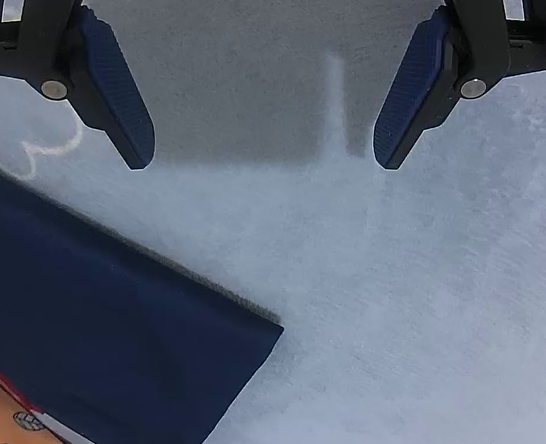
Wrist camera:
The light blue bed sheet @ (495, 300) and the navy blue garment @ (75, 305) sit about 25.0 cm from each other.
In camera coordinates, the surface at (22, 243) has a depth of 20.8 cm.
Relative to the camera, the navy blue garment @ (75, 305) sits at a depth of 21.4 cm.
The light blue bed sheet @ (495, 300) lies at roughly 15.0 cm from the camera.
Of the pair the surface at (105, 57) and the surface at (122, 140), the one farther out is the surface at (122, 140).
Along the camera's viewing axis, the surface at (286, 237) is 16.9 cm out.
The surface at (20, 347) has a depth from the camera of 26.4 cm.
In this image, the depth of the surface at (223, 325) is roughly 17.8 cm.
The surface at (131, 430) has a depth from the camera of 26.4 cm.
